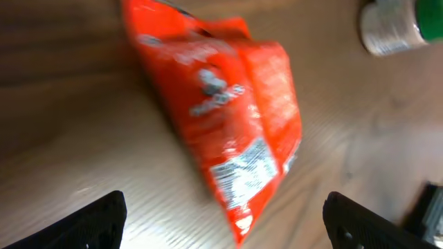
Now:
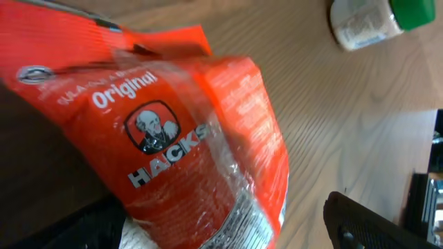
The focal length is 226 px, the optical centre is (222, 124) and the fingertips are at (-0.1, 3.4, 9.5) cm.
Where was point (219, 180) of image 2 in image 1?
[246, 123]
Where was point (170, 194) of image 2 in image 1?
[213, 125]
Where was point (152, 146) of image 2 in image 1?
[207, 91]
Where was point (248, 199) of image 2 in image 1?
[264, 143]
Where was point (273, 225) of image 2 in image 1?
[278, 167]
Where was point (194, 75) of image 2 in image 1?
[238, 52]
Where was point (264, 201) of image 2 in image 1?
[274, 149]
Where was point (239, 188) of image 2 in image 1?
[258, 133]
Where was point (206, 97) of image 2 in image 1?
[245, 67]
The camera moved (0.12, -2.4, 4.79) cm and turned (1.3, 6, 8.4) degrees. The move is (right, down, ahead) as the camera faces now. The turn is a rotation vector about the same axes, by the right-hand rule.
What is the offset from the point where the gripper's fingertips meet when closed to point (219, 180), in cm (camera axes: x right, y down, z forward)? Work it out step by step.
In image 1: (246, 123)
Lens distortion: small
Corrected for the turn = (246, 123) rotated by (-1.3, -6, -8.4) degrees = (222, 126)
Disparity in y = 126 - 180 = -54 px
Pixels from centre = 126 - 124 = 2 px
Depth = (focal length * move down - pixels from centre * move ahead) / disparity = (226 * (-2.4) - 2 * 4.79) / (-54) = (-542.4 - 9.58) / (-54) = -551.98 / (-54) = 10.2 cm
Right of the camera = (x - centre x) * depth / focal length = (219 - 222) * 10.2 / 226 = -0.1 cm
Down from the camera = (y - centre y) * depth / focal length = (180 - 124) * 10.2 / 226 = 2.5 cm
Offset = (right, down, depth) - fingertips = (-0.1, 2.5, 10.2) - (-0.1, 3.4, 9.5) = (0.0, -0.9, 0.7) cm
Between the fingers? maybe
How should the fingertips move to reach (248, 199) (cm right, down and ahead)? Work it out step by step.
In image 1: (264, 143)
Lens distortion: small
Corrected for the turn = (264, 143) rotated by (-1.3, -6, -8.4) degrees = (243, 143)
Disparity in y = 143 - 199 = -56 px
Pixels from centre = 143 - 124 = 19 px
Depth = (focal length * move down - pixels from centre * move ahead) / disparity = (226 * (-2.4) - 19 * 4.79) / (-56) = (-542.4 - 91.01) / (-56) = -633.41 / (-56) = 11.3 cm
Right of the camera = (x - centre x) * depth / focal length = (248 - 222) * 11.3 / 226 = 1.3 cm
Down from the camera = (y - centre y) * depth / focal length = (199 - 124) * 11.3 / 226 = 3.8 cm
Offset = (right, down, depth) - fingertips = (1.3, 3.8, 11.3) - (-0.1, 3.4, 9.5) = (1.4, 0.4, 1.8) cm
Between the fingers? maybe
